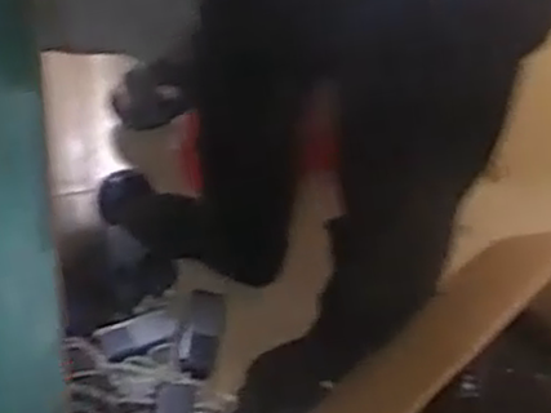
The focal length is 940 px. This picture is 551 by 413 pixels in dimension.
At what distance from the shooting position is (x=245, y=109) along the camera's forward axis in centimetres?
142.7

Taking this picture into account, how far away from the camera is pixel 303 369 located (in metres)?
1.467

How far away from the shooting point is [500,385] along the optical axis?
1.351 meters

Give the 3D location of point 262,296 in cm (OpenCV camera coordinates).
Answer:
(-2.1, 14.1, 148.2)

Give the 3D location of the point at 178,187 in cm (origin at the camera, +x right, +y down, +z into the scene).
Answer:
(-15.4, -3.0, 149.3)

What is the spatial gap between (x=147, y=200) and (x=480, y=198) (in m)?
0.589

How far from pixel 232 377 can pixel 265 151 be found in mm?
362

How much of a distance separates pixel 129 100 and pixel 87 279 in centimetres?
29.8

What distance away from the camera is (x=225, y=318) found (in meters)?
1.496

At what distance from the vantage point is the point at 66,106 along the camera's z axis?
1.656m

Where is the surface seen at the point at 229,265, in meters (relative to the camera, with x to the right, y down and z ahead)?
(-0.074, 0.093, 1.489)

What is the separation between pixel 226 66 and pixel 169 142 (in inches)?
6.28

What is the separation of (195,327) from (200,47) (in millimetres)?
435

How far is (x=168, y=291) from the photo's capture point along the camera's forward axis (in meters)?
1.504

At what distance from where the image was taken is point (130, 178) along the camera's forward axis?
1.502 metres

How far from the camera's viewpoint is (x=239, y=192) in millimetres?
1464

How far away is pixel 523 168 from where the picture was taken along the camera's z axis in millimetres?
1681

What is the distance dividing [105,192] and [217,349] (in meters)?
0.309
